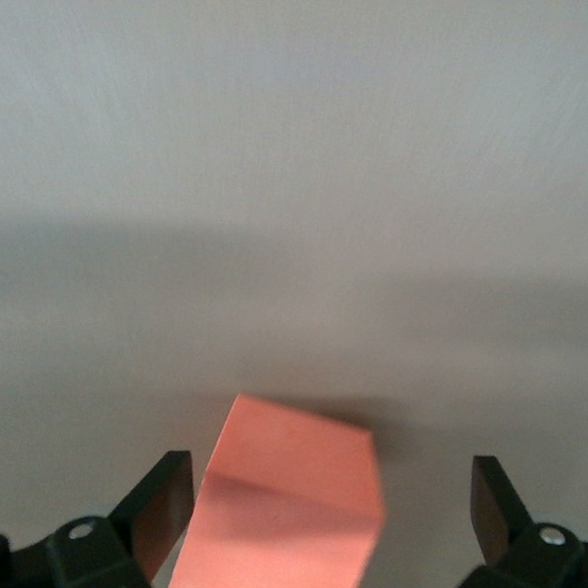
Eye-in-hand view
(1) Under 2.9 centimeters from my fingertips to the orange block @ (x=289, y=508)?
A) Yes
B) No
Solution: A
